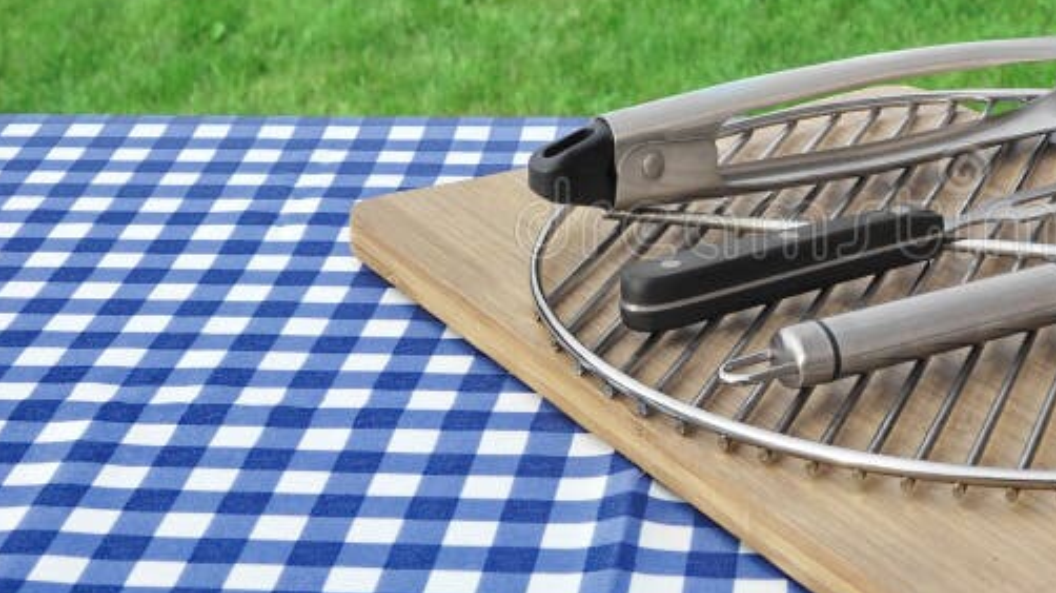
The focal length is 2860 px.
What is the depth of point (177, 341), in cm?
114.0
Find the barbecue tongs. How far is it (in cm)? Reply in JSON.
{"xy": [699, 118], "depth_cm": 112.1}
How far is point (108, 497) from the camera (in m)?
1.036
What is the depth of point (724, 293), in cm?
107.2
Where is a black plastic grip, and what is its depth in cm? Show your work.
Position in the image: (773, 268)
Opposite edges: (625, 301), (941, 226)
Apparent span = sqrt((941 - 625)^2 + (301 - 226)^2) = 325 px
Physical span: about 12.3 cm
Depth = focal length * physical span / apparent span = 2860 * 12.3 / 325 = 108.2 cm
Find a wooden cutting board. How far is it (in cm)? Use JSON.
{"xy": [972, 541], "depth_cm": 96.3}
